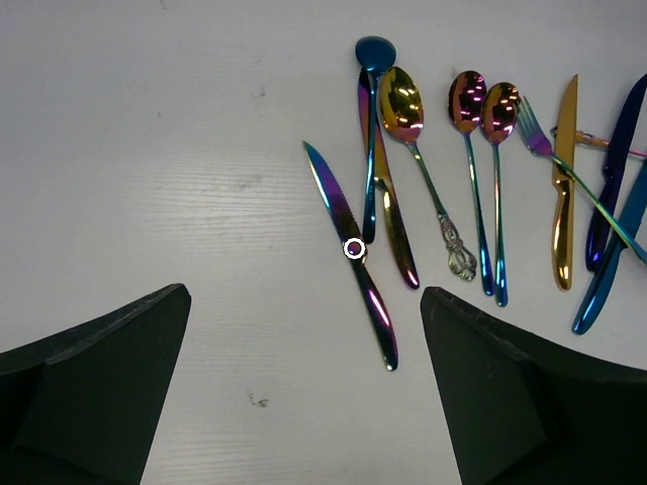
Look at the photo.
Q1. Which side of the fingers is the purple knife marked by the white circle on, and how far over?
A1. right: 3.5 cm

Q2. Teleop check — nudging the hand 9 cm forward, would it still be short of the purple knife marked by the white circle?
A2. yes

